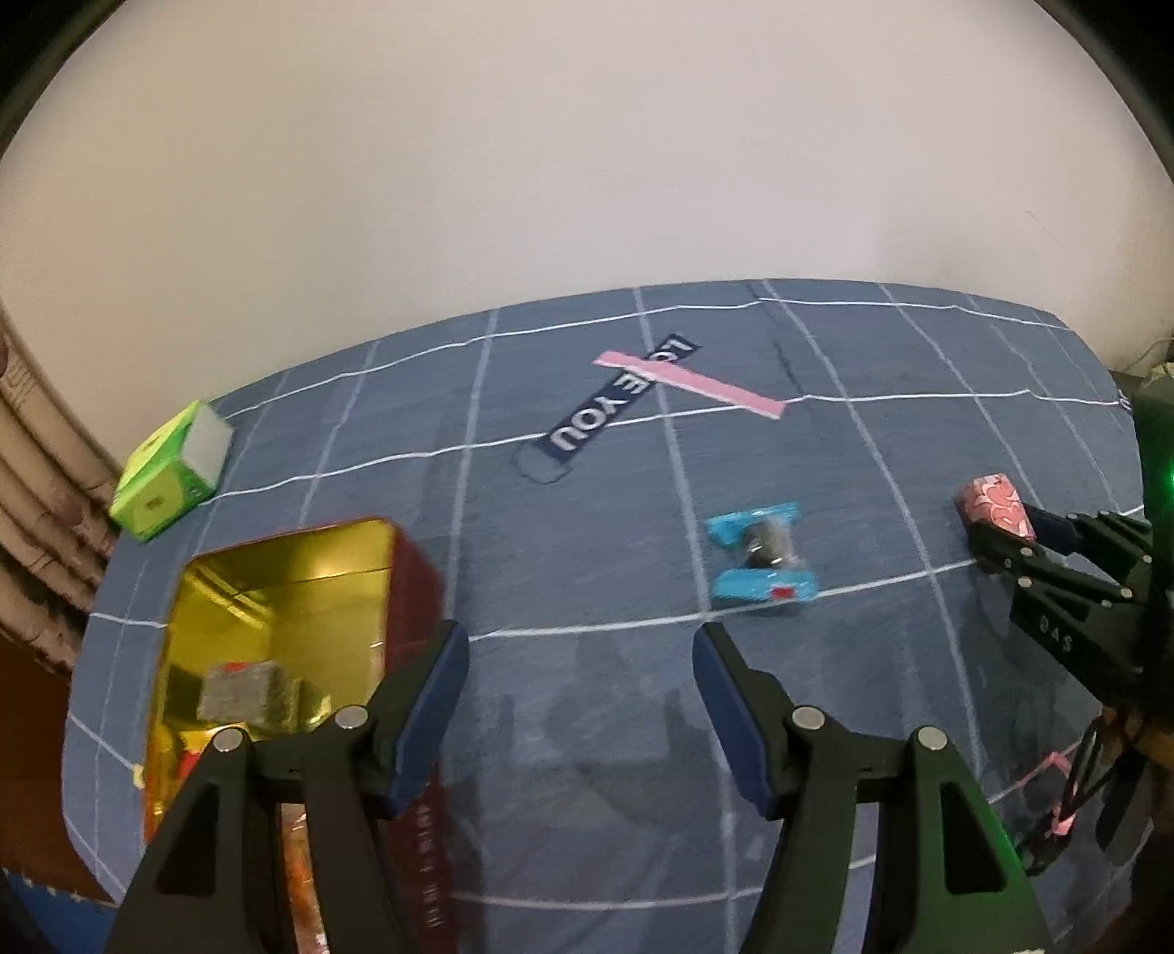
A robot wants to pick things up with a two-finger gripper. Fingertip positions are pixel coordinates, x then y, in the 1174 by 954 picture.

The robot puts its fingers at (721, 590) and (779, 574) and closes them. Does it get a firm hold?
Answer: No

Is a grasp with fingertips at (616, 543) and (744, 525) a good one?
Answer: No

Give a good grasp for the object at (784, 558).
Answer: [[690, 569], [817, 552]]

